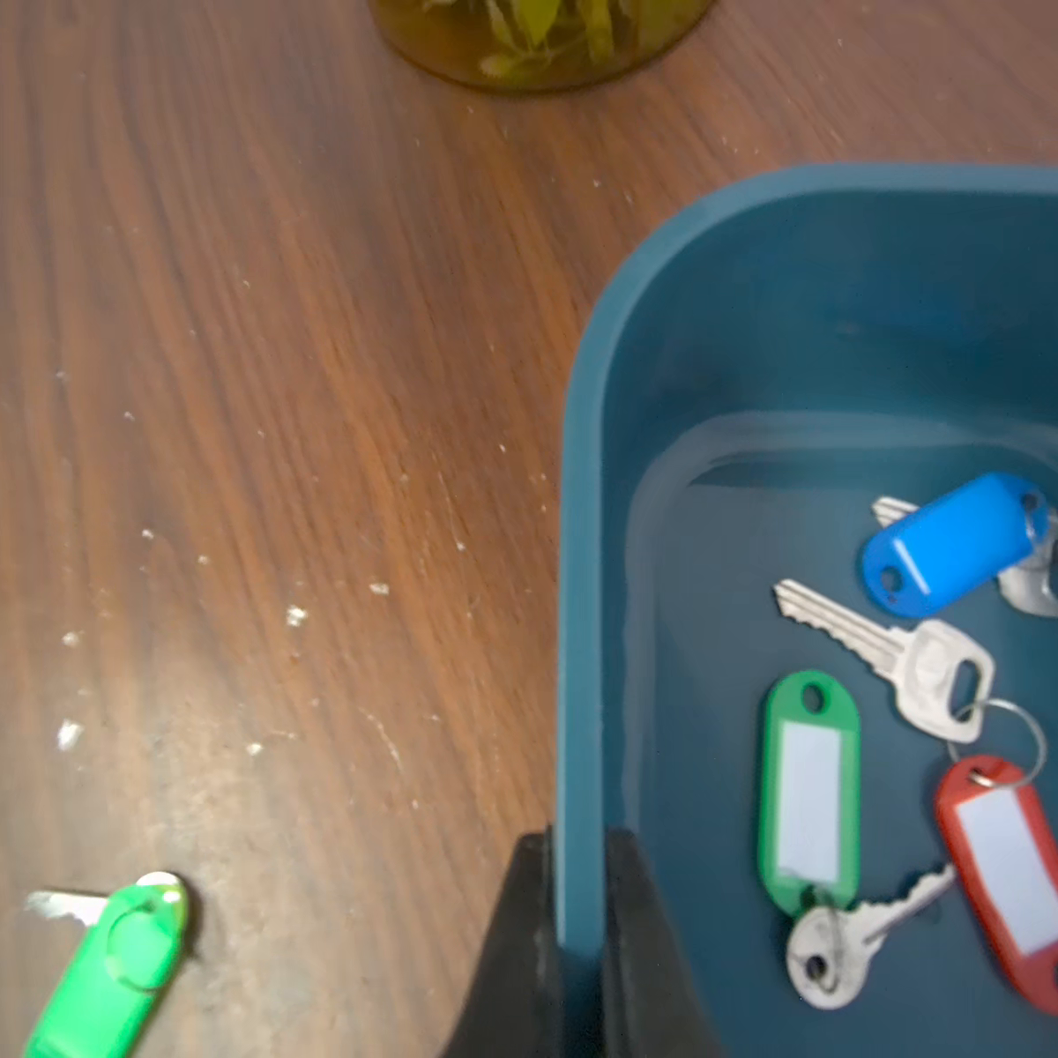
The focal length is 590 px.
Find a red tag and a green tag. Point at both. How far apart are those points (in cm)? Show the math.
Red tag: pixel (1038, 927), depth ≈ 13.0 cm
Green tag: pixel (808, 773), depth ≈ 14.0 cm
Difference across the image ≈ 5.4 cm
Depth difference = 14.0 − 13.0 = 1.0 cm
Distance = √(difference across the image² + depth difference²) = √(5.4² + 1.0²) = 5.5 cm
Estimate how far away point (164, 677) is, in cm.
16.5
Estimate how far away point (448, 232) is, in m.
0.205
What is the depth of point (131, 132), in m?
0.230
